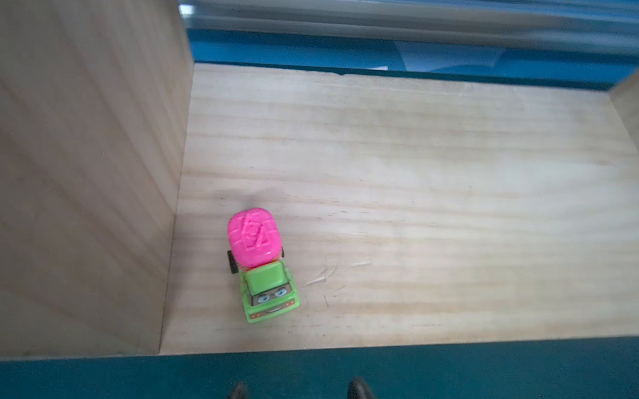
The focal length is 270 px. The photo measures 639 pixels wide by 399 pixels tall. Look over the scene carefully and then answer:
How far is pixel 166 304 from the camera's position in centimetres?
13.7

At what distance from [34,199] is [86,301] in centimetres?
3.5

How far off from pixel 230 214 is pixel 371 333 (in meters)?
0.11

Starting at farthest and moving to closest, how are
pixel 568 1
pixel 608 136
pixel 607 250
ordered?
1. pixel 568 1
2. pixel 608 136
3. pixel 607 250

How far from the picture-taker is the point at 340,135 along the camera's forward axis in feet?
0.70

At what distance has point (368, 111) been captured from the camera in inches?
9.01

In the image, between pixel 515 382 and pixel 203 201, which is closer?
pixel 203 201

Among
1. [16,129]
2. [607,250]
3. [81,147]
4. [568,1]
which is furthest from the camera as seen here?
[568,1]

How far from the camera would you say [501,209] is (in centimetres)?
20.9

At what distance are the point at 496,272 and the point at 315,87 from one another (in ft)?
0.60

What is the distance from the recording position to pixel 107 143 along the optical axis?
0.10 meters

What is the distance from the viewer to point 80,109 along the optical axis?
0.281 ft

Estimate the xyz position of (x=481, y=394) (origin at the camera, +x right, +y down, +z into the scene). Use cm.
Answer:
(12.8, 14.5, 20.7)

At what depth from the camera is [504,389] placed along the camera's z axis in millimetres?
212

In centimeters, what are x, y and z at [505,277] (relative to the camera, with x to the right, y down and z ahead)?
(12.3, 5.0, 18.4)

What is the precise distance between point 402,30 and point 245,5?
14.3cm

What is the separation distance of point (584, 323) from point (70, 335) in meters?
0.27

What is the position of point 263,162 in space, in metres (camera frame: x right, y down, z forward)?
(-0.040, -0.023, 0.189)

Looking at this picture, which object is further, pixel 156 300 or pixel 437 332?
pixel 437 332

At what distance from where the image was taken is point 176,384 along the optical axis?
16.9 cm

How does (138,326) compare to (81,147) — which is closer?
(81,147)

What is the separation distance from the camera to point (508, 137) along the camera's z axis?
24.3cm

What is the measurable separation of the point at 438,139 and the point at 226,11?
0.20 meters
